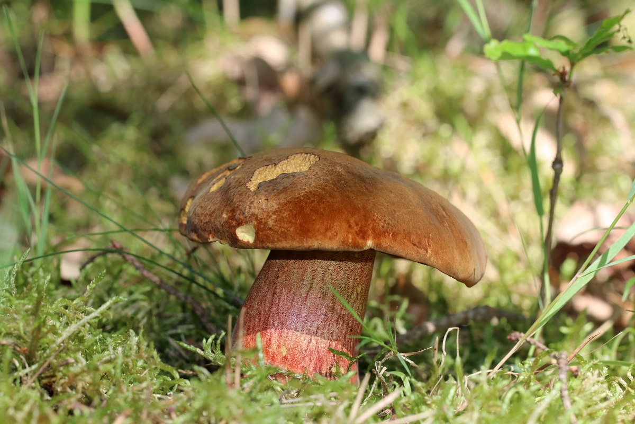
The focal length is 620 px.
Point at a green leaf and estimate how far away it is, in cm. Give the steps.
Location: (535, 170)
Edges: (539, 216), (543, 109)
Size in pixels = sqrt((543 - 539)^2 + (216 - 109)^2) = 107 px
True size: about 4.8 cm
Distance = focal length * true size / size in pixels = 620 * 4.8 / 107 = 27.8 cm
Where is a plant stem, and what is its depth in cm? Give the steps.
Location: (553, 188)
Edges: (546, 302), (565, 81)
Size in pixels = sqrt((565 - 546)^2 + (302 - 81)^2) = 222 px
True size: about 10.0 cm
Distance = focal length * true size / size in pixels = 620 * 10.0 / 222 = 27.9 cm
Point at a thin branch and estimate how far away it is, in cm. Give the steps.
Location: (454, 321)
Edges: (366, 351), (524, 316)
Size in pixels = sqrt((524 - 366)^2 + (351 - 316)^2) = 162 px
True size: about 7.8 cm
Distance = focal length * true size / size in pixels = 620 * 7.8 / 162 = 29.9 cm
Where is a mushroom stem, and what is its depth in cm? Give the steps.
Location: (308, 309)
Edges: (264, 359), (368, 249)
Size in pixels = sqrt((368 - 264)^2 + (359 - 249)^2) = 151 px
True size: about 6.0 cm
Distance = focal length * true size / size in pixels = 620 * 6.0 / 151 = 24.6 cm
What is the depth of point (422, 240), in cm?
22.2
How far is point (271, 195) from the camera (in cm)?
21.8
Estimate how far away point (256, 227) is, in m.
0.21
